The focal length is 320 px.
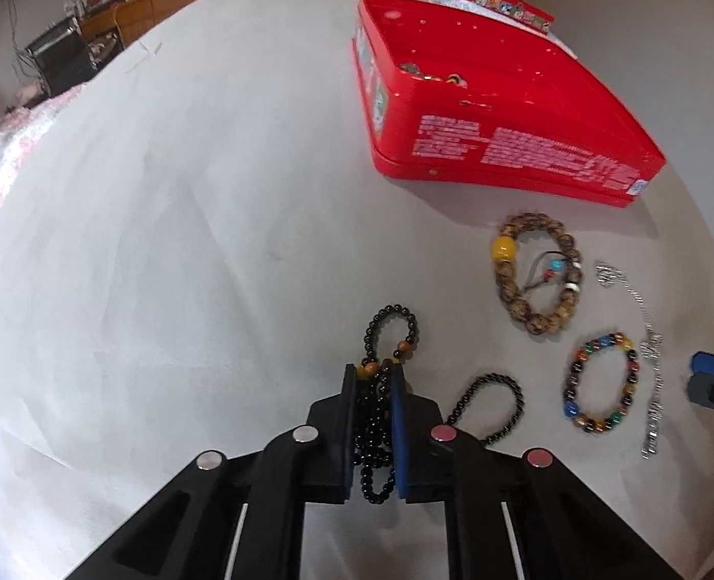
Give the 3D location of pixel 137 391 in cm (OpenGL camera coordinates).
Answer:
(-9.9, -4.5, -11.0)

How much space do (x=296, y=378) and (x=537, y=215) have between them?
16.7 centimetres

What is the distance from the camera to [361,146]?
18.7 centimetres

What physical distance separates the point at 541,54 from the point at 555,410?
40.2cm

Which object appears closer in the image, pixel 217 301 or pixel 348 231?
pixel 217 301

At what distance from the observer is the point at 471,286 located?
15.0cm

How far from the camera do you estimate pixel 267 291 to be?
13.8 centimetres

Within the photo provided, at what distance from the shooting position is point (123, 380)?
111 mm

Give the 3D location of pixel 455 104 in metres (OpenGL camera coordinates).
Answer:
(0.047, 0.091, -0.130)

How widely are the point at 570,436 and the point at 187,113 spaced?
33.2 cm

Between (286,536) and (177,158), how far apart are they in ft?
0.697

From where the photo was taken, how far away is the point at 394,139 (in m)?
0.153

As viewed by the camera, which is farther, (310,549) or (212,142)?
(212,142)

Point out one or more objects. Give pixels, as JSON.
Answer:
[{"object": "black bead necklace", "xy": [387, 348]}]

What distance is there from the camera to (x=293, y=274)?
14.3 cm

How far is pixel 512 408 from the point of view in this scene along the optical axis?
4.90 inches

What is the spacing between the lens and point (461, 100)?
0.127m

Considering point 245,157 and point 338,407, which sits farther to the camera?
point 245,157
